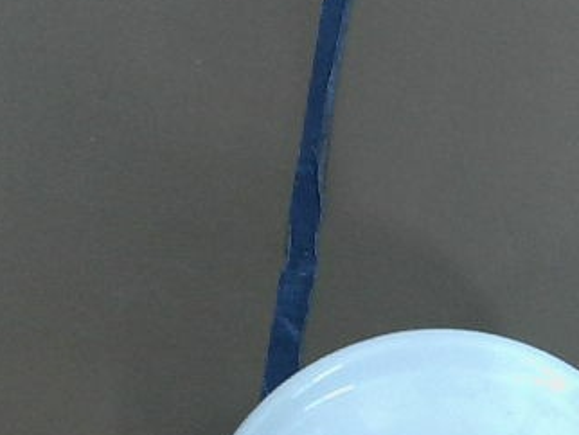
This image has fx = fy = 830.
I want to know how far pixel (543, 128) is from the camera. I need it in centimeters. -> 22.9 cm
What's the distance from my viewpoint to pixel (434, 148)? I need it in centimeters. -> 23.3 cm
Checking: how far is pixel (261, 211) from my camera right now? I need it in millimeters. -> 238 mm
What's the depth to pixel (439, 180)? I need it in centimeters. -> 23.2 cm
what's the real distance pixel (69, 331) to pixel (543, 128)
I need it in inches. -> 5.7 in
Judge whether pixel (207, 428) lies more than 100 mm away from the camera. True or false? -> True
